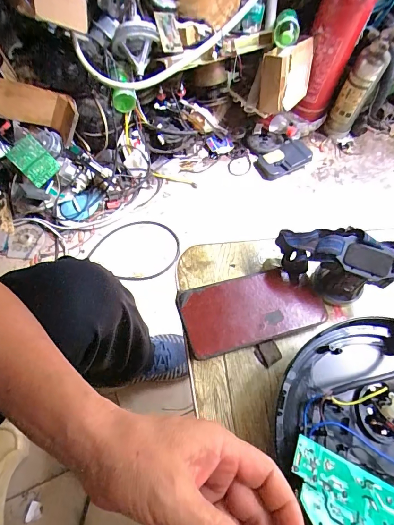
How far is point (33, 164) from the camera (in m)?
0.93
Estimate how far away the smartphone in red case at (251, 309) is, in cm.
38.8
